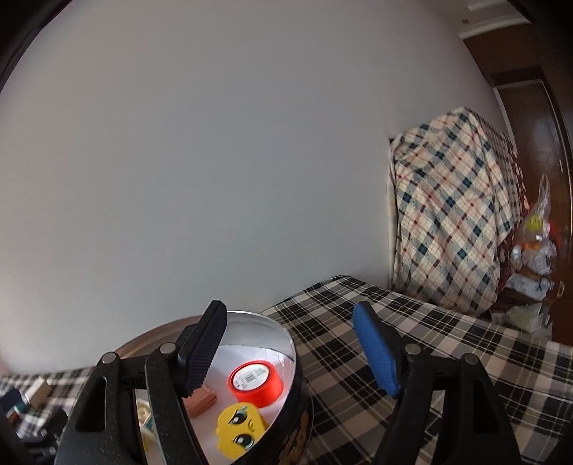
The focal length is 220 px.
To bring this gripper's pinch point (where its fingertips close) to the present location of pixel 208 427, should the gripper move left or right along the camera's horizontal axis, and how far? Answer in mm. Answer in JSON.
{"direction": "left", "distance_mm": 81}

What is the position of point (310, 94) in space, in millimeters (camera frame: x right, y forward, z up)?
(48, 397, 334)

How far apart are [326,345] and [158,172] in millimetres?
373

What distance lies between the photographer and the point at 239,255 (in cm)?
38.5

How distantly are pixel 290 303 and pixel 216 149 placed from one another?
12.29 inches

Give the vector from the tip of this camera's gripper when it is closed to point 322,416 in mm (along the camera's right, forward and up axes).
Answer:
(30, 26, -119)

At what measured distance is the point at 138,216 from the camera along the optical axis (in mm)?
307

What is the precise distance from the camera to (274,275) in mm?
415

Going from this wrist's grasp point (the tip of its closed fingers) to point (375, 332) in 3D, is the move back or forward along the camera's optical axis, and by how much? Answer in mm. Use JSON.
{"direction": "back", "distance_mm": 48}

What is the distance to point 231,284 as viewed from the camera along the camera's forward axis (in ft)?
1.258

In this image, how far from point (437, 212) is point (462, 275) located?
0.170 meters

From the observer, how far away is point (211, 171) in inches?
13.70

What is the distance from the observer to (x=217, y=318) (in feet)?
0.319

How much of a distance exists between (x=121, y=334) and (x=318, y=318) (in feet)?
1.203

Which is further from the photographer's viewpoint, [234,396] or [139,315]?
[139,315]

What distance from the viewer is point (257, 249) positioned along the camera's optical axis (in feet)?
1.301

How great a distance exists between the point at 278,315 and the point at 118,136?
1.434 feet

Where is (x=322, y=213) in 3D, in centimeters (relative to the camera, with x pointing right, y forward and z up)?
(6.9, 44.3, 6.9)

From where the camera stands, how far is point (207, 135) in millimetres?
334

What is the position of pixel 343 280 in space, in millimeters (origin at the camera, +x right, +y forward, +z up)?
(114, 451, -71)

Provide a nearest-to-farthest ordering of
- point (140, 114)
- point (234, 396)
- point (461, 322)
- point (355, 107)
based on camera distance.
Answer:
1. point (234, 396)
2. point (461, 322)
3. point (140, 114)
4. point (355, 107)

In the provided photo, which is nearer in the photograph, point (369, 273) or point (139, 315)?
point (139, 315)

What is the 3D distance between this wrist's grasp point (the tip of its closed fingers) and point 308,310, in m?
0.252

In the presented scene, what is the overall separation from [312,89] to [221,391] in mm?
566

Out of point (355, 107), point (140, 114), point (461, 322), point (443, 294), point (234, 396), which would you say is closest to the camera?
point (234, 396)

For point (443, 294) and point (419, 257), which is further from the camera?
point (419, 257)

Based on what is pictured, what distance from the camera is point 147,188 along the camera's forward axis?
1.011 feet
